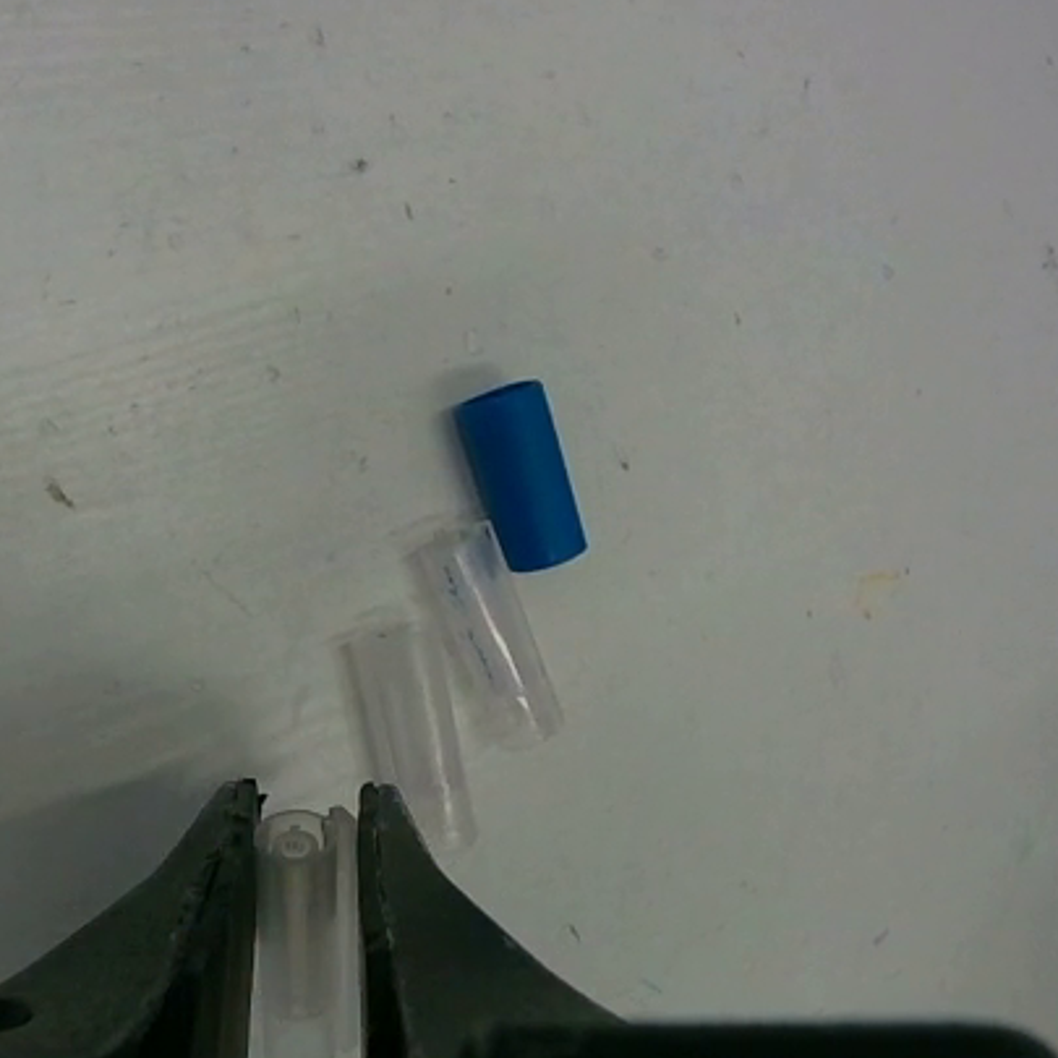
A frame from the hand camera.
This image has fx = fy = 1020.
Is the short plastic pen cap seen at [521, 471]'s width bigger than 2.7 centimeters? Nope.
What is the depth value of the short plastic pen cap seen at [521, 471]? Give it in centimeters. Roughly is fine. Roughly 17 centimeters.
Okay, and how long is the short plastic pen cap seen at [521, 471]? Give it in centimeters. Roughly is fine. Roughly 3 centimeters.
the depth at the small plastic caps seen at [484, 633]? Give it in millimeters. Roughly 185 millimeters.
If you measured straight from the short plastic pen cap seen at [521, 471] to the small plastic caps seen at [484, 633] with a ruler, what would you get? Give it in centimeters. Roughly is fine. Roughly 3 centimeters.
